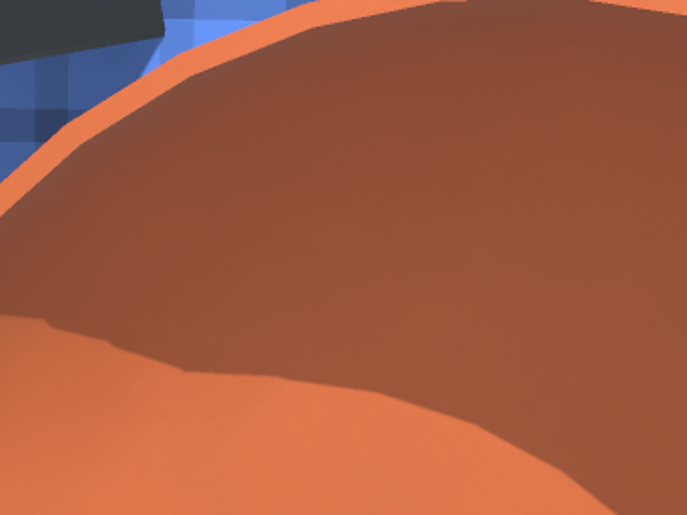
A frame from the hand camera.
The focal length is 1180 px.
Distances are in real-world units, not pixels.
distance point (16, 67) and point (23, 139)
1.2 centimeters.
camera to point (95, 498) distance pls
19.4 centimeters.
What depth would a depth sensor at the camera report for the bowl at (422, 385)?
20.4 centimeters.
